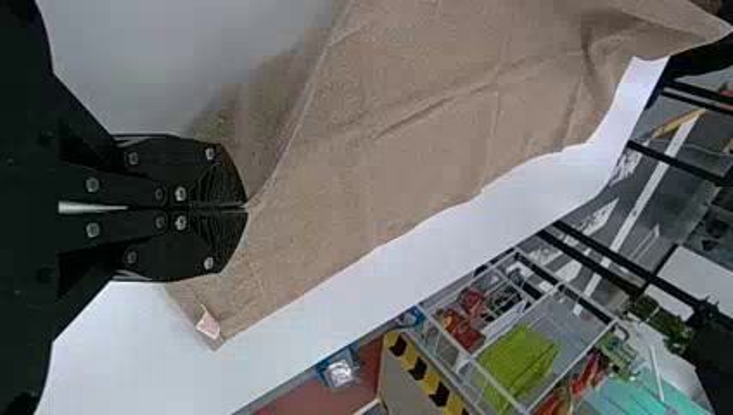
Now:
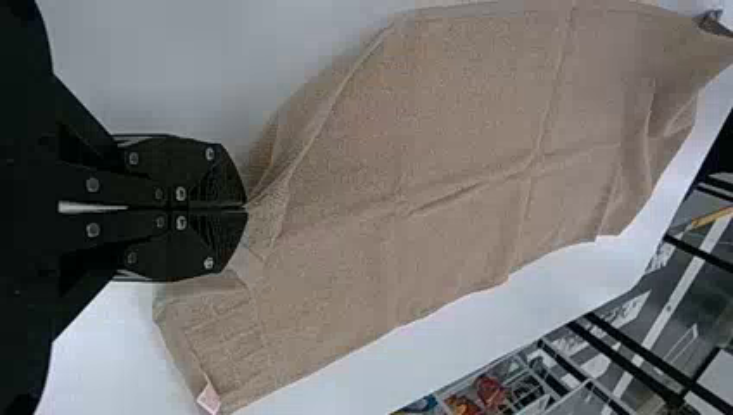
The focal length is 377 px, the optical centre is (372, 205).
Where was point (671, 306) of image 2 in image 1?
[637, 211]
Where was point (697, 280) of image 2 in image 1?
[661, 185]
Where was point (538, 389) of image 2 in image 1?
[516, 296]
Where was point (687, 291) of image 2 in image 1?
[651, 195]
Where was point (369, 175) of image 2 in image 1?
[335, 97]
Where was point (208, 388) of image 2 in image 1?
[206, 316]
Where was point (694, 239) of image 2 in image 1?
[659, 145]
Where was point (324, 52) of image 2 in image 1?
out of view
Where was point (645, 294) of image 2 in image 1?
[613, 202]
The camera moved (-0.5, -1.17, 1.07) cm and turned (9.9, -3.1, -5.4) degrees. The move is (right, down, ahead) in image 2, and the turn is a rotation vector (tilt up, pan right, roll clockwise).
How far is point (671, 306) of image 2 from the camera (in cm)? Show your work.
Same point in image 1: (637, 211)
Lens distortion: small
Without the rotation = (637, 211) rotated by (-9.9, 3.1, 5.4) degrees = (671, 306)
Disparity in x = 671 − 671 = 0 px, too small to triangulate
Estimated depth ≈ 483.4 cm
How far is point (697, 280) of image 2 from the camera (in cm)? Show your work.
Same point in image 1: (661, 185)
Lens distortion: small
Without the rotation = (661, 185) rotated by (-9.9, 3.1, 5.4) degrees = (696, 281)
Disparity in x = 696 − 697 = -1 px, too small to triangulate
Estimated depth ≈ 484.7 cm
